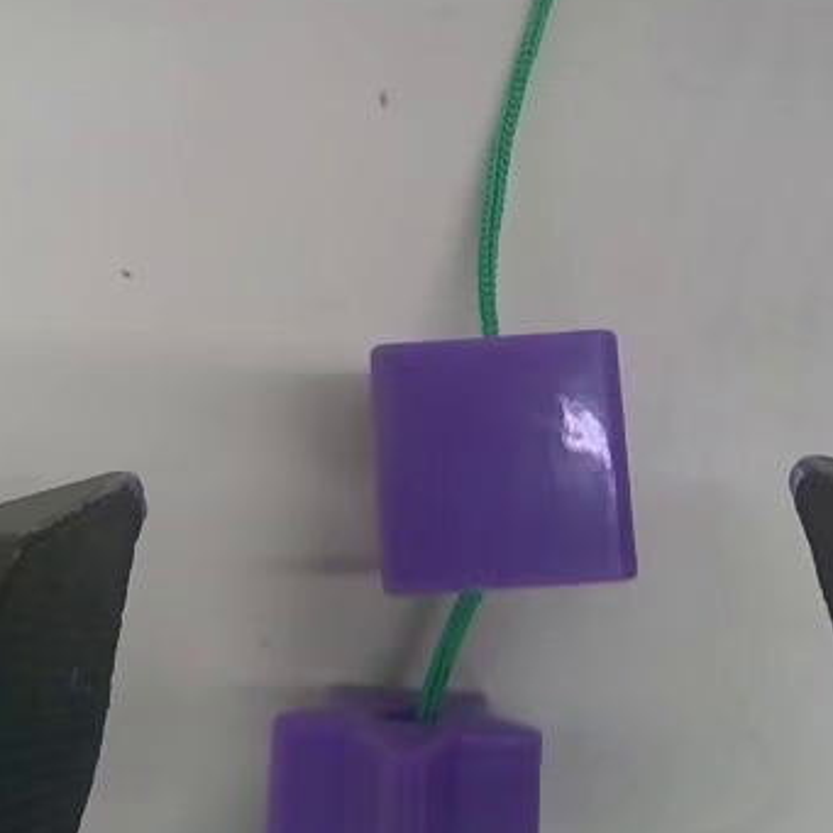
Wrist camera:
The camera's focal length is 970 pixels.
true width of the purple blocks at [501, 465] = 2.6 cm
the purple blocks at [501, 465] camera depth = 10.1 cm
